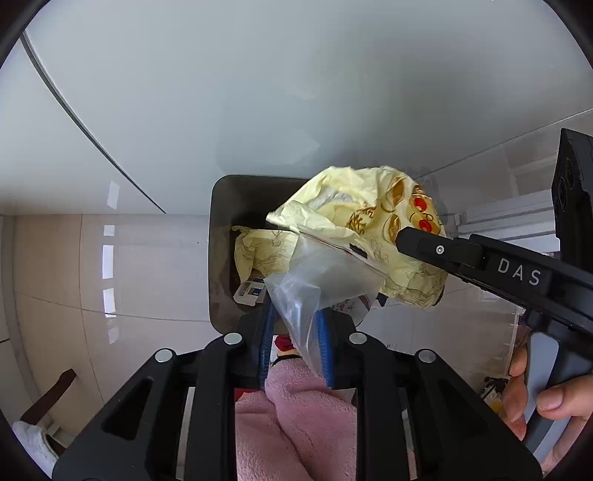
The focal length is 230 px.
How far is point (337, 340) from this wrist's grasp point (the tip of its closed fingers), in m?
0.052

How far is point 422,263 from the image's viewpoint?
0.131 meters

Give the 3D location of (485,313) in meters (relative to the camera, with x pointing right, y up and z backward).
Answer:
(1.171, -0.468, -0.997)

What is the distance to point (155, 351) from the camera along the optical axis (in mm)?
501

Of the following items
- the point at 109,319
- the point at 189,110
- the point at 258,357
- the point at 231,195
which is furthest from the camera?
the point at 109,319

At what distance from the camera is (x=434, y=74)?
0.092 meters

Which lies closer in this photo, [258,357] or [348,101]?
[258,357]

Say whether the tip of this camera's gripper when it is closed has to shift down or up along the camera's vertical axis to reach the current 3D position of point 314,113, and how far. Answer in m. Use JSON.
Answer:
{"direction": "up", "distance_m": 0.129}

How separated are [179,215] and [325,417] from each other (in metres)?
0.605

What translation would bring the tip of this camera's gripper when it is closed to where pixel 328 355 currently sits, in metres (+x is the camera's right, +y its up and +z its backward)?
(0.012, -0.007, 0.057)

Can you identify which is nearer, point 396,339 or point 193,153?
point 193,153

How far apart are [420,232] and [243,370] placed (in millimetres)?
119

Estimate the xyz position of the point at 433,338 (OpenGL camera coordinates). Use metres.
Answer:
(0.615, -0.450, -0.819)

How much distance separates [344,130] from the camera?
6.91 inches

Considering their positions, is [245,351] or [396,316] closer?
[245,351]

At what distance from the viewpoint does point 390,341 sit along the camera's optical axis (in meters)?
0.739

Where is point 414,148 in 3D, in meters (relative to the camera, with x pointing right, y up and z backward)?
(0.117, 0.090, -0.192)

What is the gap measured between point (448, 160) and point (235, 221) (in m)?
0.340

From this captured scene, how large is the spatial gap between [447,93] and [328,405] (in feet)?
1.746

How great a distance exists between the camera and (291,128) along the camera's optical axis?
17.4cm

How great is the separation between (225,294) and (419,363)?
0.891 feet

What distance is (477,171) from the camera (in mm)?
220

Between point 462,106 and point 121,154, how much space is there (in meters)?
0.318

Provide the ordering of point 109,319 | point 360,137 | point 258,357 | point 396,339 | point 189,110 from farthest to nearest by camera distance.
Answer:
point 396,339 > point 109,319 > point 360,137 > point 189,110 > point 258,357

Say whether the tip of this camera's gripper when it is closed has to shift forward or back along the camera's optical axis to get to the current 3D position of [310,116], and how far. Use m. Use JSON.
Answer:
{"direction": "forward", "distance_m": 0.026}

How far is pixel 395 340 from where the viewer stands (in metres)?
0.747

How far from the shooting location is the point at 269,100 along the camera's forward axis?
135 millimetres
